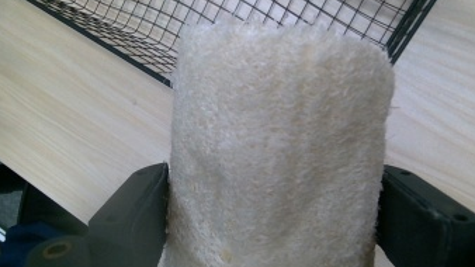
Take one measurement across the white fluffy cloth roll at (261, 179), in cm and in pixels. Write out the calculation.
Physical span ≈ 5.3 cm
Opposite edges: (170, 174), (380, 186)
Apparent span = √((380 - 170)² + (186 - 174)²) = 210 px
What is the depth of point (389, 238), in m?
0.086
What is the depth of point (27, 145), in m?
0.350
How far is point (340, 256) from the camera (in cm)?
7.5
